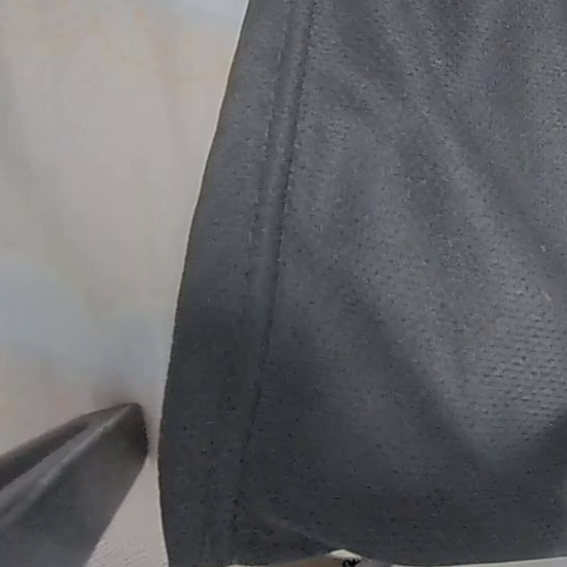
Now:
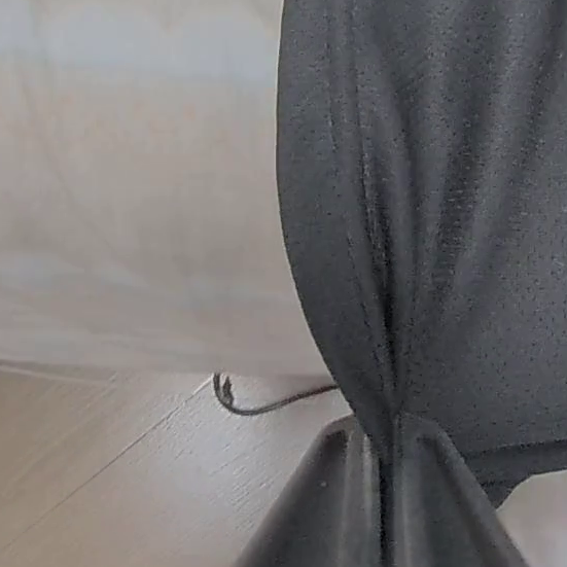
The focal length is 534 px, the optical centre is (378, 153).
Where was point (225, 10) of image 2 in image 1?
[7, 245]
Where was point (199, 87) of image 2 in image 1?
out of view
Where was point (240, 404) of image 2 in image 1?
hidden
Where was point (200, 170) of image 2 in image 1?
out of view
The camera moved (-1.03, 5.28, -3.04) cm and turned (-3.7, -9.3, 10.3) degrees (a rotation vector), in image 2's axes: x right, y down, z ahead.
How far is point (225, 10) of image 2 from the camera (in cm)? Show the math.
Match in image 1: (7, 245)
Lens distortion: too large to triangulate
Estimated depth ≈ 11.8 cm
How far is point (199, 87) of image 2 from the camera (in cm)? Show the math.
Match in image 1: out of view, so can't triangulate
Estimated depth ≈ 11.3 cm
